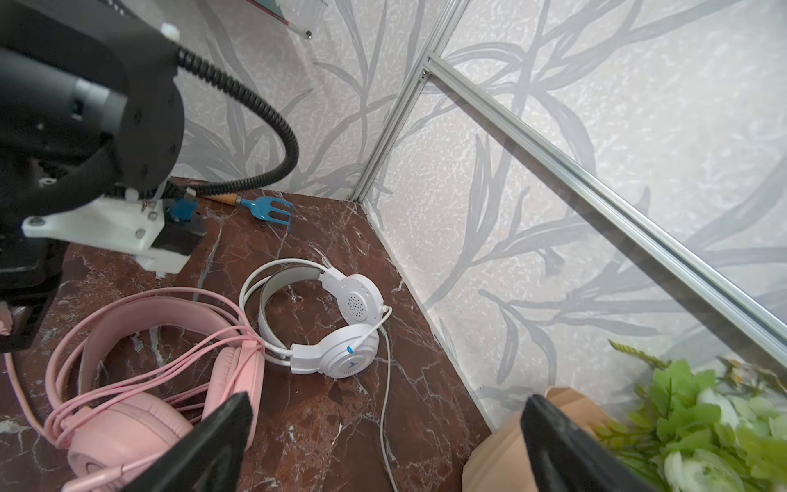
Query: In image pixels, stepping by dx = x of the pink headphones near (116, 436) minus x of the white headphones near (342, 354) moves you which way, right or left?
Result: left
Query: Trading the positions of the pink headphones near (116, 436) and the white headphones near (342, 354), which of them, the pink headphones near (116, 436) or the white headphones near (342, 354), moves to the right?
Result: the pink headphones
